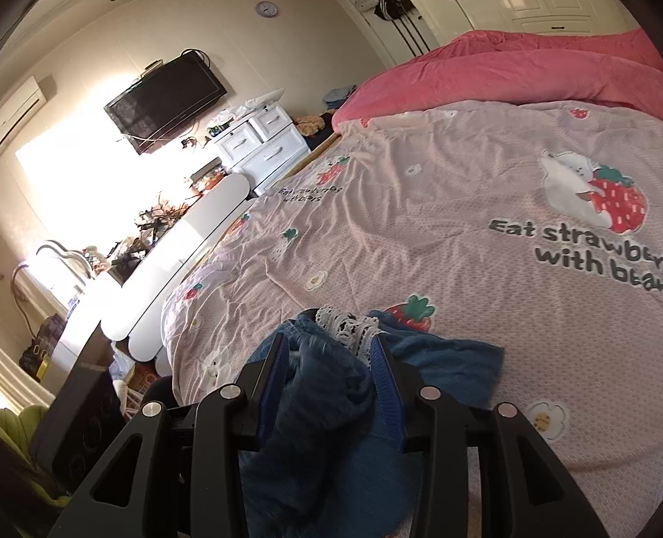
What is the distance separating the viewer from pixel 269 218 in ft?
2.055

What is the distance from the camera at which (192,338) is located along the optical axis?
1.378 ft

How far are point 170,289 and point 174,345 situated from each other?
0.975 m

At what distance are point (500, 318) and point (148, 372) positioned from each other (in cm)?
162.6

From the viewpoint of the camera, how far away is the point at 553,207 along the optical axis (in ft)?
0.668

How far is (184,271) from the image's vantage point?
129.3cm

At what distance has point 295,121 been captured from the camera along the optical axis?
1.704 metres

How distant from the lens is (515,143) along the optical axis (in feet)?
0.976

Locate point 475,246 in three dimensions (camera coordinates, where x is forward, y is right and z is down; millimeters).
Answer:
(242, 145, -23)

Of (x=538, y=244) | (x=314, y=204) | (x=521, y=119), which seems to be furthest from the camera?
(x=314, y=204)

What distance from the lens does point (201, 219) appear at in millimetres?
1344

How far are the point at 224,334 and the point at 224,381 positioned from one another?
0.279ft

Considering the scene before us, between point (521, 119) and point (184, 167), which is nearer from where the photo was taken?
point (521, 119)

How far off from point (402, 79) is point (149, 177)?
1567mm

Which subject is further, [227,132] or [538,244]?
[227,132]

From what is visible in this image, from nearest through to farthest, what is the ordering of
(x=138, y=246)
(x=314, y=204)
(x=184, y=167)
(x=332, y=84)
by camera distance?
(x=314, y=204) → (x=138, y=246) → (x=184, y=167) → (x=332, y=84)

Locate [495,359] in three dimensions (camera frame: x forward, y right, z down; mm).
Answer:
(144, 108, 59)

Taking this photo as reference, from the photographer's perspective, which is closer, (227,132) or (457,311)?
(457,311)

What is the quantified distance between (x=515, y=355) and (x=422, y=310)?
9.9 cm

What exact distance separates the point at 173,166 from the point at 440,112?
64.73 inches

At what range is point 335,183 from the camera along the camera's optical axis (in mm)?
557

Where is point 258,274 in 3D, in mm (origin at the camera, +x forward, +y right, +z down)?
(465, -130, 10)

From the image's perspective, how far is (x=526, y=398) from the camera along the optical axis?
125 millimetres
